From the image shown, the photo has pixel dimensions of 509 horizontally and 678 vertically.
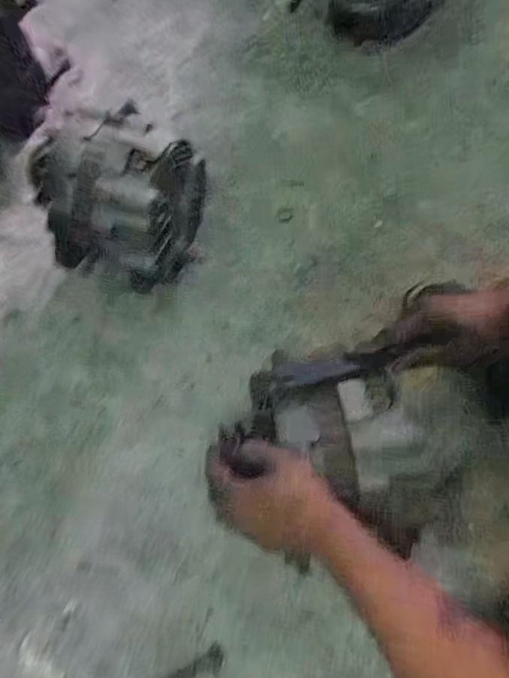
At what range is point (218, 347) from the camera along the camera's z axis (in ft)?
1.946

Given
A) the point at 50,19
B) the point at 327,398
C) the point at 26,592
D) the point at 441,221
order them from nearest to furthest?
1. the point at 327,398
2. the point at 26,592
3. the point at 441,221
4. the point at 50,19

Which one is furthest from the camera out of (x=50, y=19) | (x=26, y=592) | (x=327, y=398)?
(x=50, y=19)

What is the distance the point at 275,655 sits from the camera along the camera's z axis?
0.498m

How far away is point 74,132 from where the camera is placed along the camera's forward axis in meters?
0.481

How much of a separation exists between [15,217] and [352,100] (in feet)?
1.906

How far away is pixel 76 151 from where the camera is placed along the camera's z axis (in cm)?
47.7

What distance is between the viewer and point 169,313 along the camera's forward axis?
1.964 ft

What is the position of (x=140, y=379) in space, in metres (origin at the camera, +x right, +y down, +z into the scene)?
(-0.157, 0.057, 0.578)

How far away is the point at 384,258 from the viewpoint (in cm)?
62.0

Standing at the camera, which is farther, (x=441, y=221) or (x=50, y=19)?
(x=50, y=19)

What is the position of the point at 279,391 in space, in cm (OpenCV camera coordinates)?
(2.5, 5.2, 41.3)

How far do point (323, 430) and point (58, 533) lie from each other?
0.383 meters

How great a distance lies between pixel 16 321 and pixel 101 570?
36.4 cm

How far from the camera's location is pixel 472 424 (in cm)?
55.1

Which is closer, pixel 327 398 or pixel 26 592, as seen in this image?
pixel 327 398

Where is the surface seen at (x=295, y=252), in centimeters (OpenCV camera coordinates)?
(6.1, -13.0, 62.5)

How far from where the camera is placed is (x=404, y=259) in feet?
2.035

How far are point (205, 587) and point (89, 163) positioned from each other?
527 mm

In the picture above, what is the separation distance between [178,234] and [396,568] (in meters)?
0.484

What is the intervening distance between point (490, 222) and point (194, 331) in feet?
1.542

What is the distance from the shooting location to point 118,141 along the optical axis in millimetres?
484

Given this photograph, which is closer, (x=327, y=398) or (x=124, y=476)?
(x=327, y=398)
